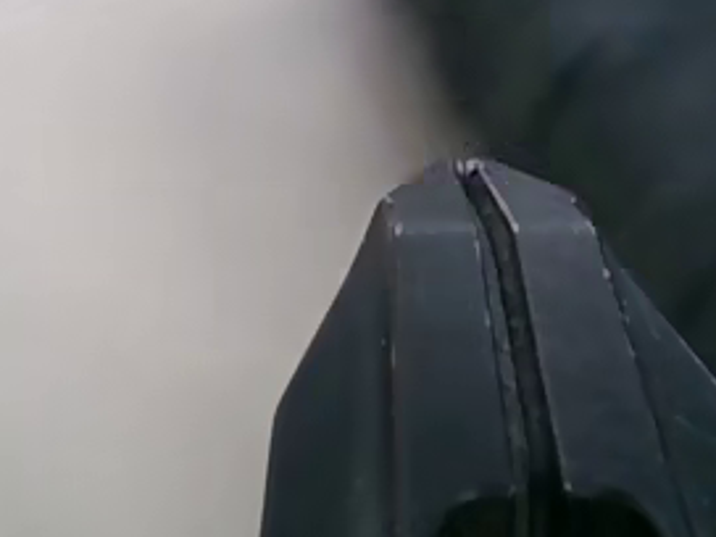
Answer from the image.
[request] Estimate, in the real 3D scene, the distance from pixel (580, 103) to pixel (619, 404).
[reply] 12.5 centimetres.
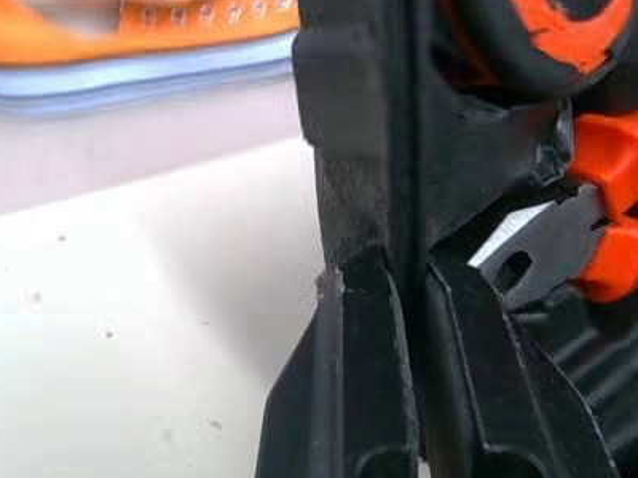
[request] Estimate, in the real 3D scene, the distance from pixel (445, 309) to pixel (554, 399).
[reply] 1.7 centimetres.
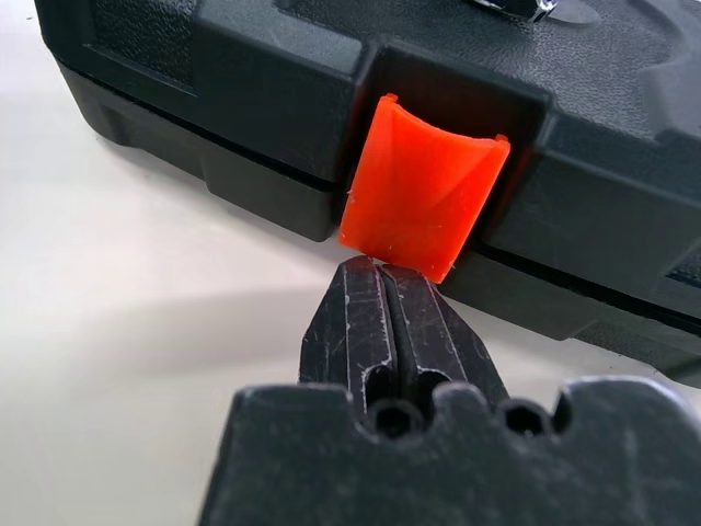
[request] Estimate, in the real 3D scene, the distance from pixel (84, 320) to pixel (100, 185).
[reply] 4.6 centimetres.
